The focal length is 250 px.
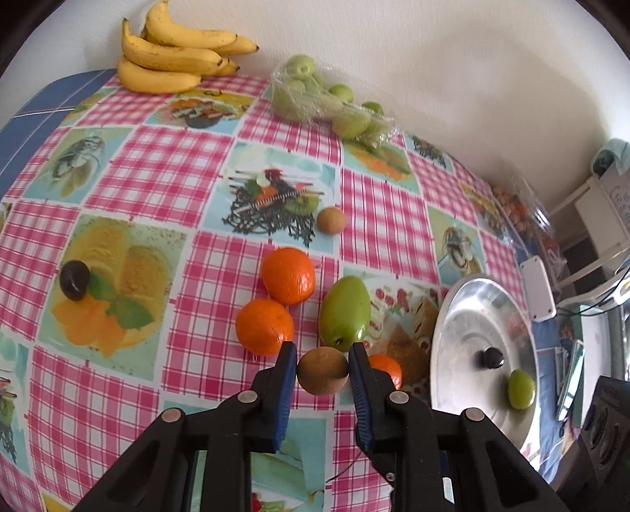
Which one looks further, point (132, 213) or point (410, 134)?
point (410, 134)

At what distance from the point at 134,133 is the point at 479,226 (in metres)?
0.503

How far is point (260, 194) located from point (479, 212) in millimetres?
369

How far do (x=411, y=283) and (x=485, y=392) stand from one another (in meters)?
0.163

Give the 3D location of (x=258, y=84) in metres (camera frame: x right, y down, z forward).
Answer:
(-0.091, -0.280, 0.337)

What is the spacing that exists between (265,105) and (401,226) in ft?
0.817

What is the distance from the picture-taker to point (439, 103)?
0.370 metres

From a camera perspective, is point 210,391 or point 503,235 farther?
point 503,235

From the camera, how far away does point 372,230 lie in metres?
0.256

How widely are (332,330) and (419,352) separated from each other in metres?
0.105

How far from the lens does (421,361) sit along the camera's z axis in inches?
8.00

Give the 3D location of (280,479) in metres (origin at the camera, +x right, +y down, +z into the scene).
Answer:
(-0.025, 0.149, 0.120)

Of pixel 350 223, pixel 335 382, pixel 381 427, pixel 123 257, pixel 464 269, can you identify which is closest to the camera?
pixel 381 427

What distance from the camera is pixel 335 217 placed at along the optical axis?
219mm

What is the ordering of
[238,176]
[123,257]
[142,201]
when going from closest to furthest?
[123,257] → [142,201] → [238,176]

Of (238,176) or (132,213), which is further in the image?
(238,176)

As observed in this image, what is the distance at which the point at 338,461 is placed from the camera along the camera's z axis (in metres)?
0.139

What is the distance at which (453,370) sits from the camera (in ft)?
0.692

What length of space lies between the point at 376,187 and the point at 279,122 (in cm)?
15.1

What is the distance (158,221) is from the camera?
17.9 cm

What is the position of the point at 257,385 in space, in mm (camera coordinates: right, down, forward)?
(-23, 49, 87)

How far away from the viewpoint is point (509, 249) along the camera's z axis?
375mm

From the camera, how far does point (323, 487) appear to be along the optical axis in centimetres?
12.4
